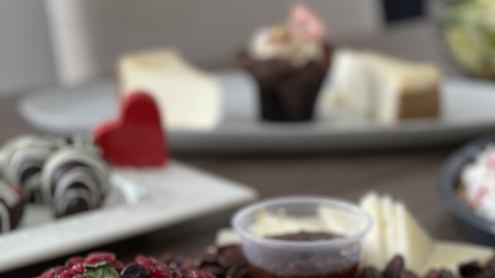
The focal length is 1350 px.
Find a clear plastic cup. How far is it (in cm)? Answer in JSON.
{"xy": [302, 249], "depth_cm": 68.1}
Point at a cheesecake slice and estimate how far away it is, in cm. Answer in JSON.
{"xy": [173, 88], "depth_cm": 93.1}
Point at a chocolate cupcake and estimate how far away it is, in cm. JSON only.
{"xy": [289, 65], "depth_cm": 92.3}
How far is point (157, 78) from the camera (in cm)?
94.1
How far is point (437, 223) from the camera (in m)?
0.81
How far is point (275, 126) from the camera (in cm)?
92.8
